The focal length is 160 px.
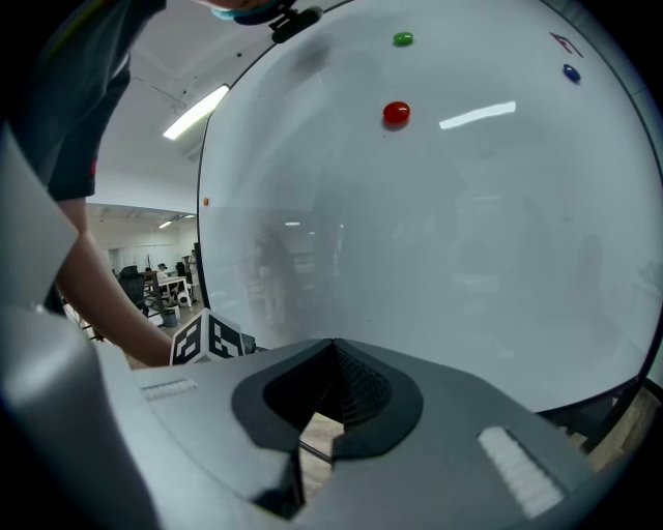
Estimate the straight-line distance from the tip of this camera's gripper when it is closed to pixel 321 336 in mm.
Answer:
134

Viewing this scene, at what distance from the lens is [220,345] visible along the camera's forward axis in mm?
129

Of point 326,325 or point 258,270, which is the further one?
point 258,270

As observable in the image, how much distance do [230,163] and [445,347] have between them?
54.8 centimetres

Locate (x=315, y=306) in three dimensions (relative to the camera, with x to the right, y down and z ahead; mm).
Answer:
(-26, 66, 223)

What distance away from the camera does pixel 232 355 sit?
135mm

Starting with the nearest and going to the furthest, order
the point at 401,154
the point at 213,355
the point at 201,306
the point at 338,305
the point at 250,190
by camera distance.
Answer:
the point at 213,355 → the point at 401,154 → the point at 338,305 → the point at 250,190 → the point at 201,306

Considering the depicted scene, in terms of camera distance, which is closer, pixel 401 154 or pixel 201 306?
pixel 401 154

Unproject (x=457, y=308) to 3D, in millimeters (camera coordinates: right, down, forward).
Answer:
(125, 47, 130)

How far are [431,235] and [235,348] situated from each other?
0.241 metres

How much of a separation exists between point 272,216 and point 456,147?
0.861 feet

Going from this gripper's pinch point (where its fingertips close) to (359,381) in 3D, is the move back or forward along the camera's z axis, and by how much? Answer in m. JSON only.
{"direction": "back", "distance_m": 0.034}

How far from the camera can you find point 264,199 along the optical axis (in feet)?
0.833

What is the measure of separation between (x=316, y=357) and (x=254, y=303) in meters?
0.285

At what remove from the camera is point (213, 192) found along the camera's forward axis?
15.03 inches

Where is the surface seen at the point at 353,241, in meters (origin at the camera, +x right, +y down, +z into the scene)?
(0.024, -0.023, 0.179)

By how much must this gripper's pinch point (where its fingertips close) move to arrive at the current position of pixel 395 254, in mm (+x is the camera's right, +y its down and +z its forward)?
(72, -61, 50)

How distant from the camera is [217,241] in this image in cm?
38.9

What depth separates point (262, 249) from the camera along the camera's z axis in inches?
10.69

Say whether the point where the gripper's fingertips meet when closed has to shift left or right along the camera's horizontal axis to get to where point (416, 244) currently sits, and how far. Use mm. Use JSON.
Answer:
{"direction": "right", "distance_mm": 90}

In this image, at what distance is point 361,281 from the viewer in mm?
181

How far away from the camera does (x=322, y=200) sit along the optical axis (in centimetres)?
19.3

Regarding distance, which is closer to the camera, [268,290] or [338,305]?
[338,305]

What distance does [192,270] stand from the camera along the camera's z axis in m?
3.889

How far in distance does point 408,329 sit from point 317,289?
0.417 ft

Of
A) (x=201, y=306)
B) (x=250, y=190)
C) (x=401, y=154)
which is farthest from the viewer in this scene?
(x=201, y=306)

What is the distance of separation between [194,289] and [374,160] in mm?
5482
